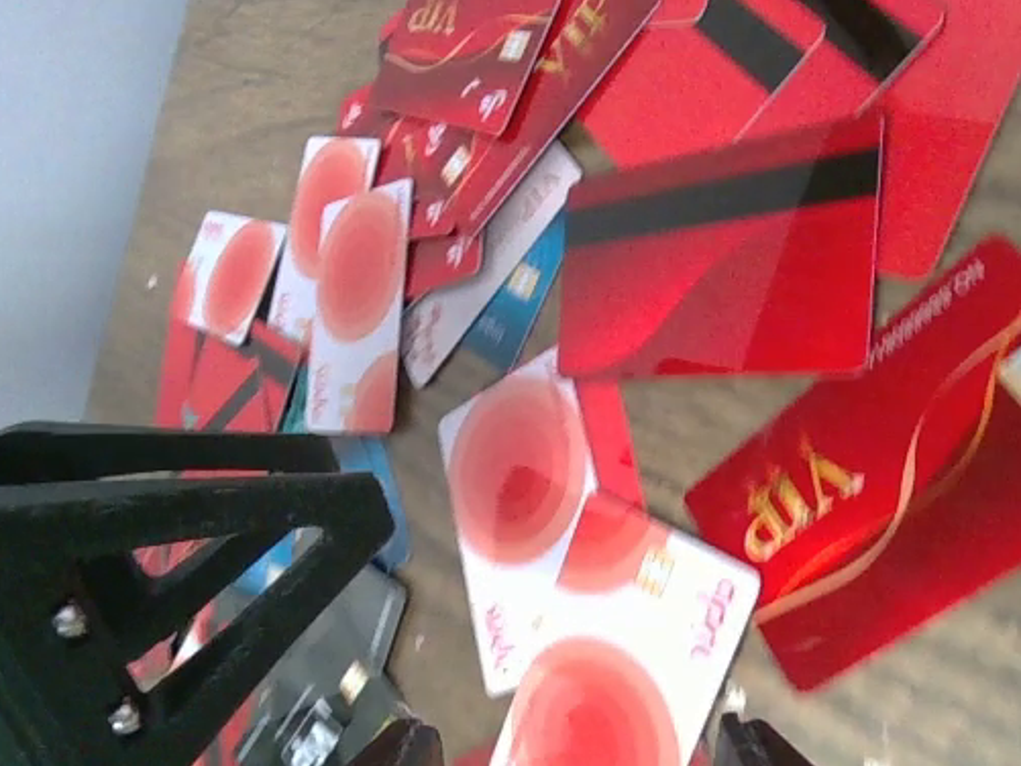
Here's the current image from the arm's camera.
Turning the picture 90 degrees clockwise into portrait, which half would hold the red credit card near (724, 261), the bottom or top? bottom
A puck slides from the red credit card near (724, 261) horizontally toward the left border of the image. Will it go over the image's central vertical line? yes
